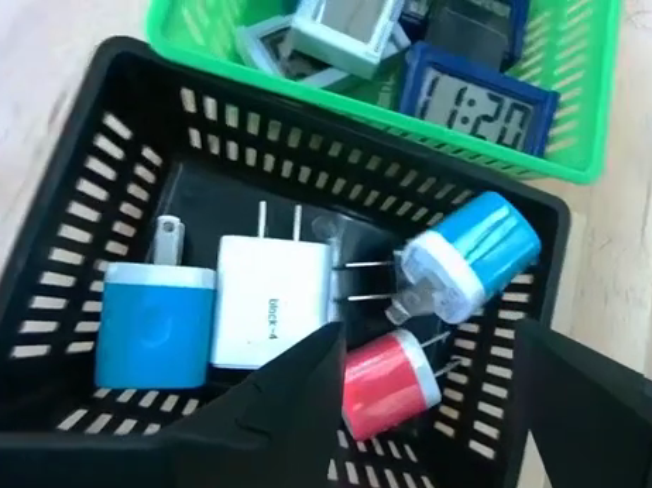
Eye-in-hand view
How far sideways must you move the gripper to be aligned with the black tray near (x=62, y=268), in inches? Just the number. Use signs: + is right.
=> -4.1
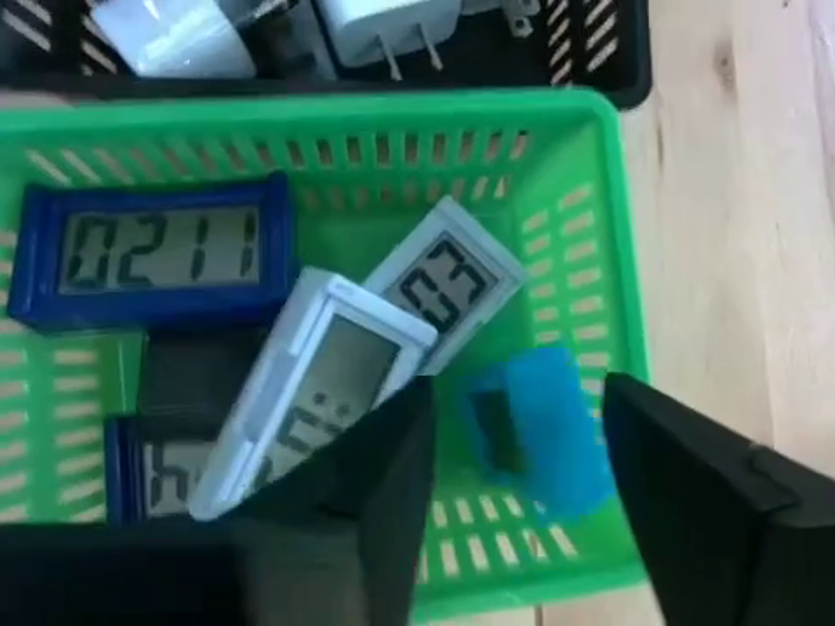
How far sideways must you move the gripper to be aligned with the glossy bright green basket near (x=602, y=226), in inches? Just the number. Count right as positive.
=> +0.7
